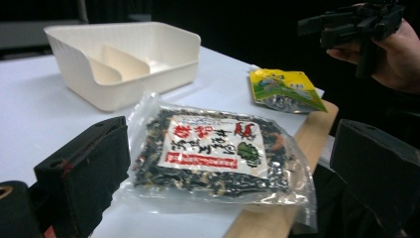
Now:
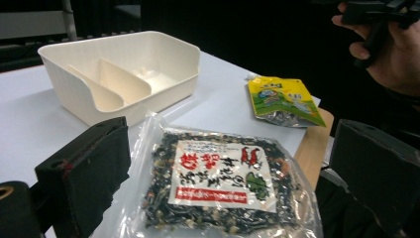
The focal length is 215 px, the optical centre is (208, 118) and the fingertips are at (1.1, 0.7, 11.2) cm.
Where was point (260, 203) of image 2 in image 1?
[250, 169]
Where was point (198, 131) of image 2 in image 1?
[194, 108]
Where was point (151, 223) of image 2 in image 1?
[139, 183]
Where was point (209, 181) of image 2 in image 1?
[200, 148]
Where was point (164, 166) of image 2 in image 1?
[157, 135]
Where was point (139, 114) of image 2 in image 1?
[137, 92]
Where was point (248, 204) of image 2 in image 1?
[238, 170]
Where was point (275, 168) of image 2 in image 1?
[269, 140]
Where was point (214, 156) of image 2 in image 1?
[207, 127]
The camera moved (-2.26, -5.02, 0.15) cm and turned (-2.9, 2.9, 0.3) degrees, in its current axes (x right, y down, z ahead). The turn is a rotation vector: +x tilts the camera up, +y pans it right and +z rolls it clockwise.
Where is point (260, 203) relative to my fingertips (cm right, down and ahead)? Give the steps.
In image 1: (250, 169)
Lens distortion: small
Corrected for the turn = (250, 169) rotated by (2.9, -2.9, -0.3) degrees = (239, 157)
Parallax in y = 157 - 203 = -46 px
Pixels from centre = 157 - 118 = 39 px
Depth = (focal length * move down - pixels from centre * move ahead) / parallax = (215 * (-5.02) - 39 * 0.15) / (-46) = (-1079.3 - 5.85) / (-46) = -1085.15 / (-46) = 23.6 cm
Right of the camera = (x - centre x) * depth / focal length = (260 - 208) * 23.6 / 215 = 5.7 cm
Down from the camera = (y - centre y) * depth / focal length = (203 - 118) * 23.6 / 215 = 9.3 cm
Offset = (right, down, depth) - fingertips = (5.7, 9.3, 23.6) - (1.1, 0.7, 11.2) = (4.6, 8.6, 12.4) cm
Between the fingers? no
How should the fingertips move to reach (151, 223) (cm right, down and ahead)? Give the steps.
In image 1: (139, 183)
Lens distortion: small
Corrected for the turn = (139, 183) rotated by (2.9, -2.9, -0.3) degrees = (128, 173)
Parallax in y = 173 - 223 = -50 px
Pixels from centre = 173 - 118 = 55 px
Depth = (focal length * move down - pixels from centre * move ahead) / parallax = (215 * (-5.02) - 55 * 0.15) / (-50) = (-1079.3 - 8.25) / (-50) = -1087.55 / (-50) = 21.8 cm
Right of the camera = (x - centre x) * depth / focal length = (151 - 208) * 21.8 / 215 = -5.8 cm
Down from the camera = (y - centre y) * depth / focal length = (223 - 118) * 21.8 / 215 = 10.6 cm
Offset = (right, down, depth) - fingertips = (-5.8, 10.6, 21.8) - (1.1, 0.7, 11.2) = (-6.9, 9.9, 10.6) cm
Between the fingers? no
